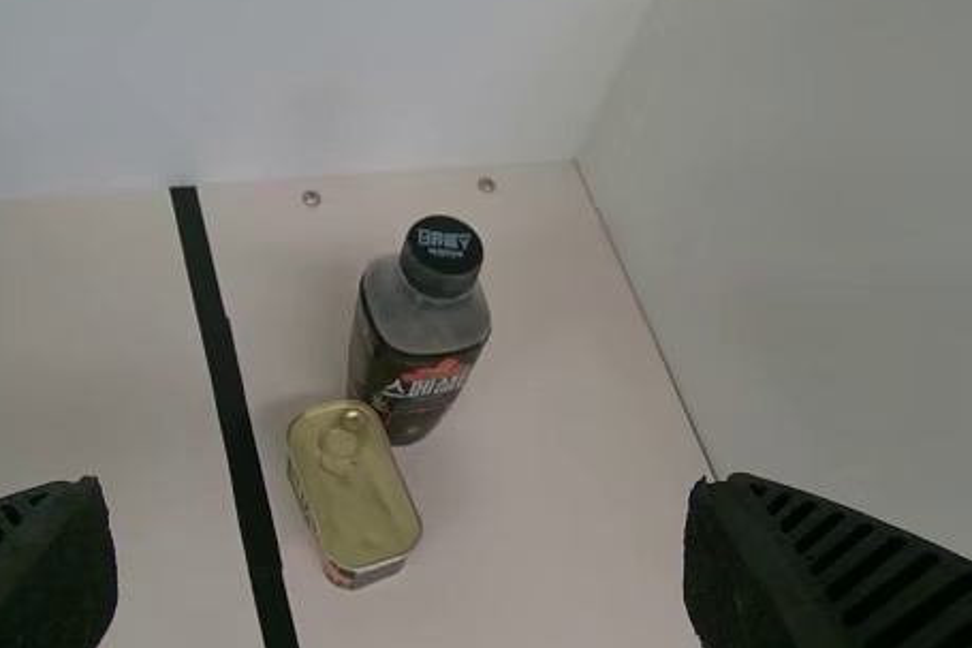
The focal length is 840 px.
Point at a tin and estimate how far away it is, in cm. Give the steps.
Position in the image: (353, 495)
Opposite edges: (317, 404), (384, 575)
Size in pixels = √((384 - 317)² + (575 - 404)²) = 184 px
Actual size ≈ 10.7 cm
Depth = focal length · actual size / size in pixels = 840 · 10.7 / 184 = 48.8 cm
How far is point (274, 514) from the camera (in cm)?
50.7
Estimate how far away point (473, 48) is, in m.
0.56
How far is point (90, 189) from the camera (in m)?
0.58
